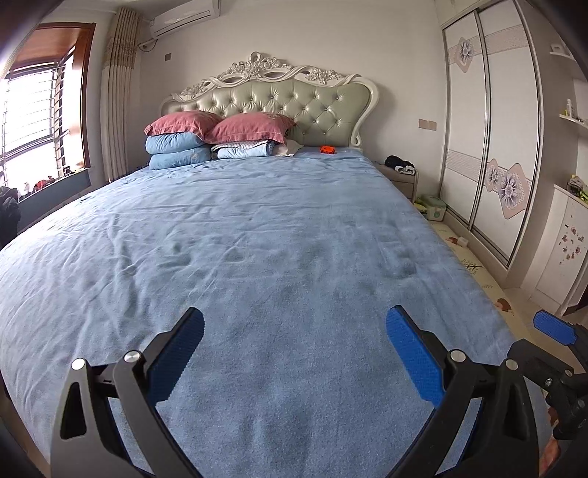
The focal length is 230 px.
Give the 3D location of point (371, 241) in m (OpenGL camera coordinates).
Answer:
(0.142, 0.009, -0.408)

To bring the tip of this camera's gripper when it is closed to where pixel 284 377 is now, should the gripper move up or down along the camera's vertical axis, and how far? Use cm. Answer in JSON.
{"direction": "down", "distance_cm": 8.1}

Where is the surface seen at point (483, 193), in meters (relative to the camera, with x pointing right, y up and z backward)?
(1.402, 0.391, -1.221)

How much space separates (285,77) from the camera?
156.3 cm

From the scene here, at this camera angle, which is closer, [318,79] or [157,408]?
[157,408]

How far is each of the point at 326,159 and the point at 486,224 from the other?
1254 mm

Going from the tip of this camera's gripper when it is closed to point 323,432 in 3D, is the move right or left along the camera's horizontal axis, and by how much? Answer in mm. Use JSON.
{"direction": "right", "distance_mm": 22}

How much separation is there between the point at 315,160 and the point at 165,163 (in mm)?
1181

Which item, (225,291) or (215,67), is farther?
(215,67)

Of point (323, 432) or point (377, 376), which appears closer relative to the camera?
point (323, 432)

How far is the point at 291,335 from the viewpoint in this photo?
220 mm

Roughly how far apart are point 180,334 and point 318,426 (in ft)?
0.421

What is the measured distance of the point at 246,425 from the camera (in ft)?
0.431

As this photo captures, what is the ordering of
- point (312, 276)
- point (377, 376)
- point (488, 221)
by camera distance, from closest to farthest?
point (377, 376)
point (312, 276)
point (488, 221)

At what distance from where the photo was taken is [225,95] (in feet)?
5.465

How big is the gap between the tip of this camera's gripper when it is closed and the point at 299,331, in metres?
0.109

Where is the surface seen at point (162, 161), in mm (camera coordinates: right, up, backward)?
(-1056, 676, -1492)

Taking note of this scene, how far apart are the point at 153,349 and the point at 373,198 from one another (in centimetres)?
65.9

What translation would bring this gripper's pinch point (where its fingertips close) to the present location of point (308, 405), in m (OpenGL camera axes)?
(0.011, -0.094, -0.019)

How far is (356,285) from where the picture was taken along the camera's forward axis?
0.958ft

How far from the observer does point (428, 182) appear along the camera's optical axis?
190.2 centimetres

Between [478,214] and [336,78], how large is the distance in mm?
1593

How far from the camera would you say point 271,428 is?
0.131m

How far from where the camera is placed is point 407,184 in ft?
5.270

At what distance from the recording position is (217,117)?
156.0cm

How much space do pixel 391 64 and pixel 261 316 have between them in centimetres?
226.9

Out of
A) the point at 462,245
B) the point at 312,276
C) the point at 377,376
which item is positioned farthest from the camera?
the point at 462,245
